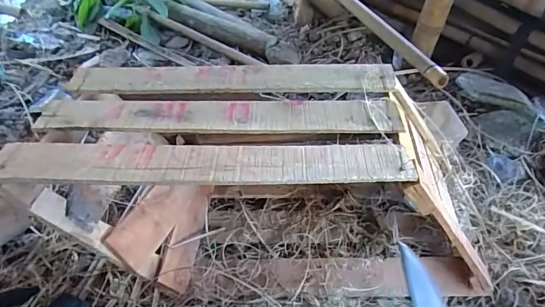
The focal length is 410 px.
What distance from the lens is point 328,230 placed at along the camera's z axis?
853mm

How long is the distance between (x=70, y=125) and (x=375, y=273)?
60.9cm

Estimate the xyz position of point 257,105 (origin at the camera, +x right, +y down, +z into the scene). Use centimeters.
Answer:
(-2.5, -8.3, 71.5)

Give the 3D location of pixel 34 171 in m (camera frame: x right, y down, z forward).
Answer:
(-0.330, 0.025, 0.585)

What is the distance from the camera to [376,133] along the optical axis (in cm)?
65.7

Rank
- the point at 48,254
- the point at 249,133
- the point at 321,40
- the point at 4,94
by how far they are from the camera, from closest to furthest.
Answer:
the point at 249,133, the point at 48,254, the point at 4,94, the point at 321,40

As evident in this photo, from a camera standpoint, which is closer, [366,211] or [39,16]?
[366,211]

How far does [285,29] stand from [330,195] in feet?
2.917

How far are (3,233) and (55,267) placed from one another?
11.3cm

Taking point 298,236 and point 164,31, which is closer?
point 298,236

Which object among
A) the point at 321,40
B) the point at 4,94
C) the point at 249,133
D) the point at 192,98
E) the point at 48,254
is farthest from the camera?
the point at 321,40

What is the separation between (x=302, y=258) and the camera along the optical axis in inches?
31.99

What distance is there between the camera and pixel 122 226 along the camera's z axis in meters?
0.703

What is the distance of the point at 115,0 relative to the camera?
1.609m

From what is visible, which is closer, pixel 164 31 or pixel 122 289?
pixel 122 289

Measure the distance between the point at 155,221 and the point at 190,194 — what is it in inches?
4.27

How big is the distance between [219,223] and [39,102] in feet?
2.374

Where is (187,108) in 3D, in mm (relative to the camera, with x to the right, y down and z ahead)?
(-144, -76, 708)

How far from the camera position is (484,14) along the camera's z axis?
134.5cm

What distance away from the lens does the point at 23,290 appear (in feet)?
2.534

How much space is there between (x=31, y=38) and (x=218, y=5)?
69.1cm

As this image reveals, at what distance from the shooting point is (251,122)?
0.685 meters

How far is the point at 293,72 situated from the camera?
780mm
